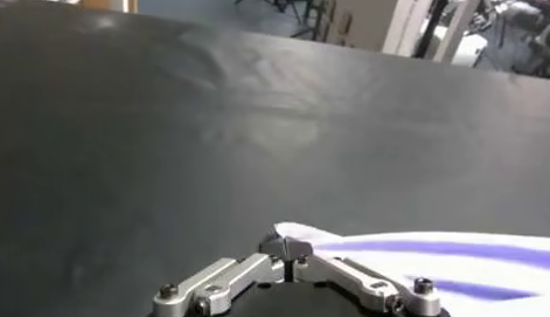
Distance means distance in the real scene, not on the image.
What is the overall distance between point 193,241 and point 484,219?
22.1 centimetres

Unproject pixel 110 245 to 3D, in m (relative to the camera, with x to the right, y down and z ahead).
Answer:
(-0.094, 0.049, 0.217)

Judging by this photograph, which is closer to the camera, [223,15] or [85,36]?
[85,36]

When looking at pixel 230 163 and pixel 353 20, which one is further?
pixel 353 20

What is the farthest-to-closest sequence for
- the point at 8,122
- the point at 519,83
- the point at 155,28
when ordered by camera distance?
the point at 519,83 → the point at 155,28 → the point at 8,122

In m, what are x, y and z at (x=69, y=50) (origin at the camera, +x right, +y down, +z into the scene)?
(-0.208, -0.109, 0.382)

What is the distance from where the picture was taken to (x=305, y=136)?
13.37 inches

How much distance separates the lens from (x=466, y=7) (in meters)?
1.387

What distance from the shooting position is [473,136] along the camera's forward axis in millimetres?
398

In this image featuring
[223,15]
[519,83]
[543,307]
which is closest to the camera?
[543,307]

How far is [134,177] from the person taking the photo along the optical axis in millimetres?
263

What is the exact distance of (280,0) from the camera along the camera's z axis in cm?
340.1

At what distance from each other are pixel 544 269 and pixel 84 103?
0.360 m

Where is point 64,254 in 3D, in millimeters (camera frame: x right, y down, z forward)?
(-115, 52, 207)

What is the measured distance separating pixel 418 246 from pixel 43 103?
11.91 inches

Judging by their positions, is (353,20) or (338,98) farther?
(353,20)

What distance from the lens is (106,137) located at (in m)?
0.289

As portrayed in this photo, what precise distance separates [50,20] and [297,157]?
1.088ft

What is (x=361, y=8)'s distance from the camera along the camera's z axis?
1.457m

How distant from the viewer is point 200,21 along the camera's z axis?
8.966ft

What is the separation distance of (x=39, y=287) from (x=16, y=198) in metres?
0.069

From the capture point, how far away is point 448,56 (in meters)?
1.514

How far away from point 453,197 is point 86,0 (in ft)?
7.121
